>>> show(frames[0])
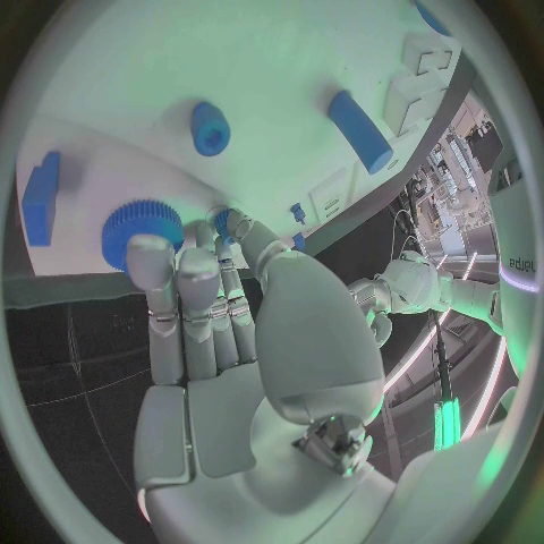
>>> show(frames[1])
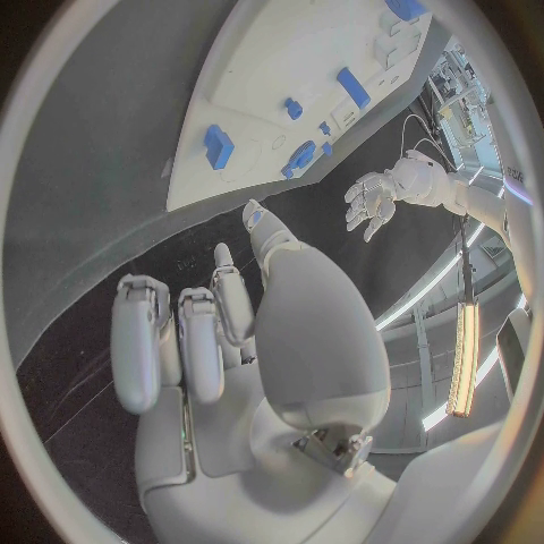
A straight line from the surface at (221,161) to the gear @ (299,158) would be 207mm long.
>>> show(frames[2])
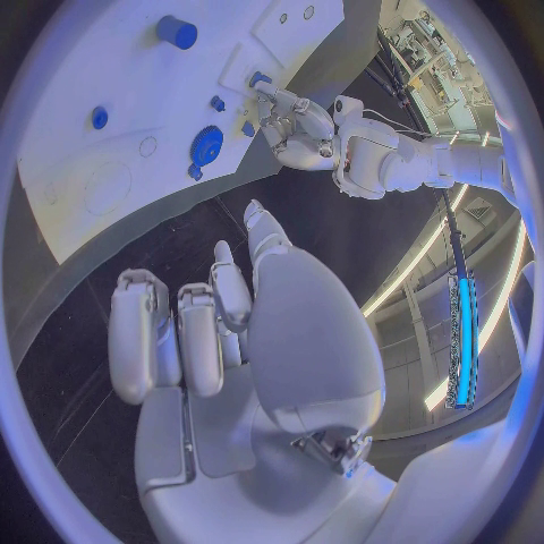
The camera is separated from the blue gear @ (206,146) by 192mm.
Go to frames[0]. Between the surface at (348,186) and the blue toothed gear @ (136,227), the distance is 233mm.
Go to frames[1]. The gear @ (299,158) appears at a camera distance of 258mm.
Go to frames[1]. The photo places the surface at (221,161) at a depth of 109mm.
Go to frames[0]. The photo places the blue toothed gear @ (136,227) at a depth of 70mm.
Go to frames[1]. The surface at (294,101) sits 103mm from the camera.
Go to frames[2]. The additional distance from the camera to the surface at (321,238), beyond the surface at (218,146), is 792mm.
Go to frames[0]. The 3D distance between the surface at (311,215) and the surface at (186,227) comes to 186mm.
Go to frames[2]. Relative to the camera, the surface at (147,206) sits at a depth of 194mm.
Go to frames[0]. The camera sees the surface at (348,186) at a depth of 182mm.
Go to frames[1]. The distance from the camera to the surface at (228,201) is 259mm.
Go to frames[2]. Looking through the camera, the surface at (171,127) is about 132mm away.
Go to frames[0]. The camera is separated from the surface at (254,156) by 76mm.
